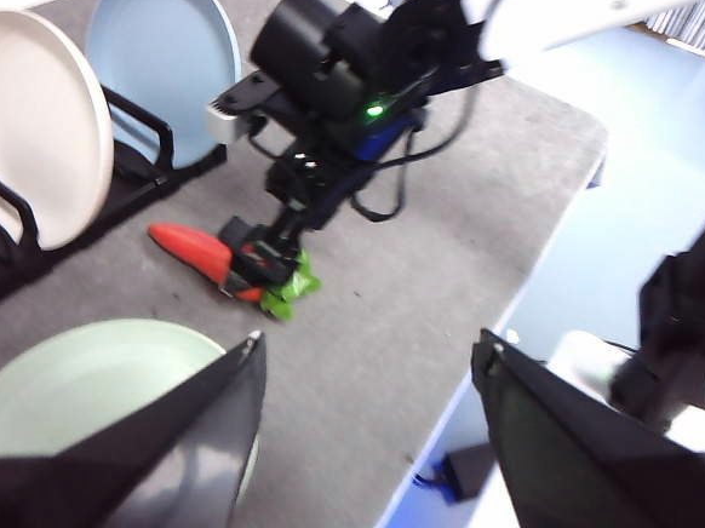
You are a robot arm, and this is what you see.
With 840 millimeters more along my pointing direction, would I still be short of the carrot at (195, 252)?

no

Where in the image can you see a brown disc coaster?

can't see any brown disc coaster

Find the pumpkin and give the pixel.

not in the image

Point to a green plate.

(84, 395)

